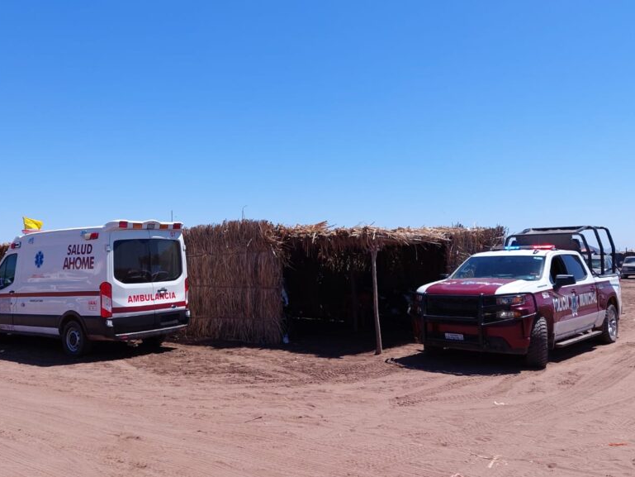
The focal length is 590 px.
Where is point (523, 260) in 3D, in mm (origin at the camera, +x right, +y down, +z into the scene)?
(3605, 393, 10538)

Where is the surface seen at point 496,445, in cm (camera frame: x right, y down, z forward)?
(172, 200, 576)

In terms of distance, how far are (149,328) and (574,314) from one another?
7.59 m

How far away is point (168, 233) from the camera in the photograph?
37.5 feet

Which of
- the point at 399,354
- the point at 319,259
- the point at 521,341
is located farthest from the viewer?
the point at 319,259

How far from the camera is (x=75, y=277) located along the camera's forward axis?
1080 cm

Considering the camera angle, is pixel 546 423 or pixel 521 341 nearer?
pixel 546 423

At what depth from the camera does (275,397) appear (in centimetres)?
795

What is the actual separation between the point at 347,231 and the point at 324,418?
17.6ft

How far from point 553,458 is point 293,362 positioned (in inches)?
227

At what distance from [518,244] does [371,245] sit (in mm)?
3822

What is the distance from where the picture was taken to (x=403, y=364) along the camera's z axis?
10.0 metres

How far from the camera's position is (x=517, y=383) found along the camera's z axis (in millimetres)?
8461

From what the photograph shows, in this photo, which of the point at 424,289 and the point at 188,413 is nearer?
the point at 188,413

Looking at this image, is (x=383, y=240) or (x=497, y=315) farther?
(x=383, y=240)

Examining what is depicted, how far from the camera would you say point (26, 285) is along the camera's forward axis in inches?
465

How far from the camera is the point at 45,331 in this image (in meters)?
11.5

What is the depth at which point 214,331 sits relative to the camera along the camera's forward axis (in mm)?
13105

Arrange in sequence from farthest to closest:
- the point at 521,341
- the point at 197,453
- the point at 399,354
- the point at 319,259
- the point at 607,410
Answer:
the point at 319,259 → the point at 399,354 → the point at 521,341 → the point at 607,410 → the point at 197,453

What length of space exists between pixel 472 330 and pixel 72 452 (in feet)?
20.4

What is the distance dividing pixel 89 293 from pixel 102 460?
5.65m

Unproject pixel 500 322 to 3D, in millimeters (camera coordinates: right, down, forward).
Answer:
(2826, 1302, 9252)

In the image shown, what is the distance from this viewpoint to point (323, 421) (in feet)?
22.0
